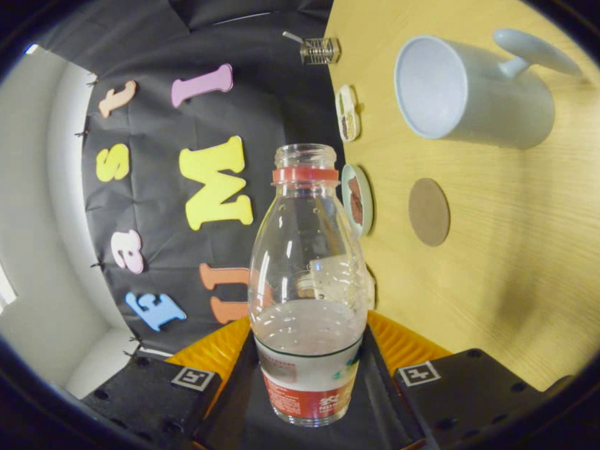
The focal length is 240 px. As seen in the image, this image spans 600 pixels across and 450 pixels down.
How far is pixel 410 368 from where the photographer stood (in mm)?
66

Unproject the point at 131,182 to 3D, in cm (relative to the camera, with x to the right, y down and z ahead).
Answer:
(-77.9, -22.2, 87.3)

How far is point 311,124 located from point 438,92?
2.335 ft

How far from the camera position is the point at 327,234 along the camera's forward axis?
0.098 m

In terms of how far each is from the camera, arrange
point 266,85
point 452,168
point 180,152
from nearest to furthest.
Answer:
1. point 452,168
2. point 266,85
3. point 180,152

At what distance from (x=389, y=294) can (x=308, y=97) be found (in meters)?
0.766

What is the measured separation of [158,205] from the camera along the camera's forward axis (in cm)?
88.6

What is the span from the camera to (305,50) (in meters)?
0.475

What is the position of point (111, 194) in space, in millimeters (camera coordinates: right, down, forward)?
(-946, -170, 895)

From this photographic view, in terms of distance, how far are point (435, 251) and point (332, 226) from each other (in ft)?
0.813

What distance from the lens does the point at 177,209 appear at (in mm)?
881

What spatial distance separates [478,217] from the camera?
0.183 m

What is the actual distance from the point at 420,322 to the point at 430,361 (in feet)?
1.083

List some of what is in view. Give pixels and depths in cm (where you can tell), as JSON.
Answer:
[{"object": "counter", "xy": [558, 241]}, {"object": "cup", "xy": [471, 93]}, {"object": "uncapped bottle", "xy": [307, 291], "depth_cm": 9.4}, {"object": "coaster", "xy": [429, 212], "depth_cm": 28.3}]

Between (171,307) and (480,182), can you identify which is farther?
(171,307)

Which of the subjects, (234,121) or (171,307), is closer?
(234,121)

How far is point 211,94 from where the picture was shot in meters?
0.751

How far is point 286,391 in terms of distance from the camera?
98mm
